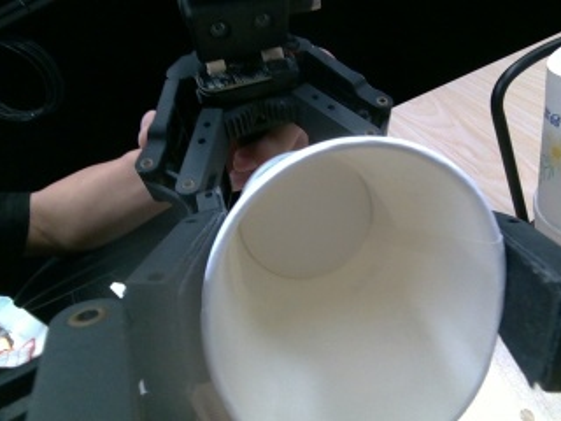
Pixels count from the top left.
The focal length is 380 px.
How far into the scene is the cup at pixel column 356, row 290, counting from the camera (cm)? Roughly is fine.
Approx. 12 cm
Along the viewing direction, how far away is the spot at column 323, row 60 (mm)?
Approx. 186 mm
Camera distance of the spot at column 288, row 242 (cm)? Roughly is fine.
Approx. 13 cm
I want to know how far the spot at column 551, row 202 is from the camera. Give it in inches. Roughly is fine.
Approx. 7 in
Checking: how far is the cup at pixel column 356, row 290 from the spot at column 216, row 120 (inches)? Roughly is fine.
Approx. 4 in
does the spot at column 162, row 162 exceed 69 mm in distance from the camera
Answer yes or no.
Yes
